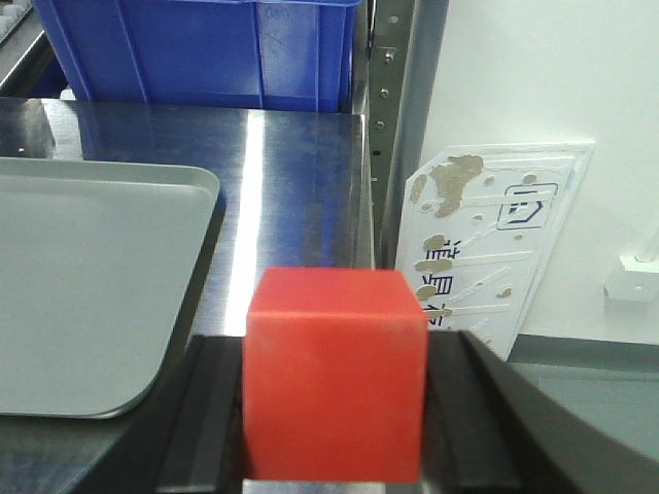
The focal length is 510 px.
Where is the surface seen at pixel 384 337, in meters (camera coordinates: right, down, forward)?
(0.010, 0.019, 0.091)

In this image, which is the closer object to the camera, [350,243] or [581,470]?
[581,470]

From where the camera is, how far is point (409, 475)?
0.10 metres

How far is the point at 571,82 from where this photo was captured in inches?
30.33

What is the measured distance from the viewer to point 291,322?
0.09 m

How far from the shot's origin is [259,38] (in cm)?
52.3

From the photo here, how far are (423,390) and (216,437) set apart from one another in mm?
38

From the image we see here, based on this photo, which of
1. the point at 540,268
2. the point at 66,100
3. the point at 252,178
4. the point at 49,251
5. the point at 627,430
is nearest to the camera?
the point at 49,251

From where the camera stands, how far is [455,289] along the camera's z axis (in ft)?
3.37

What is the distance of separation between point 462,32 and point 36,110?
1.800 feet

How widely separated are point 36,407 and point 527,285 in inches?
37.19

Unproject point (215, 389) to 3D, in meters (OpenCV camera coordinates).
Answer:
(-0.020, 0.028, 0.091)

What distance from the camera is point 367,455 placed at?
0.312 feet

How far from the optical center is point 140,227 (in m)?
0.41

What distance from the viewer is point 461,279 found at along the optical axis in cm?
100.9

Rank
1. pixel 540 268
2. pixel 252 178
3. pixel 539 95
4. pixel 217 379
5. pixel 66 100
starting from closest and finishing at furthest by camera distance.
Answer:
pixel 217 379 → pixel 252 178 → pixel 66 100 → pixel 539 95 → pixel 540 268

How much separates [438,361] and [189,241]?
325mm

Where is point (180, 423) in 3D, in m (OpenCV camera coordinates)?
(-0.024, 0.031, 0.082)

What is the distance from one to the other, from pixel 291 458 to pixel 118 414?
231 mm

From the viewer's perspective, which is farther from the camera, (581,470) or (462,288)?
(462,288)

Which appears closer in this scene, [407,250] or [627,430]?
[407,250]

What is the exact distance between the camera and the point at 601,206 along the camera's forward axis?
3.056 feet

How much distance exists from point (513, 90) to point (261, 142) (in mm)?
446
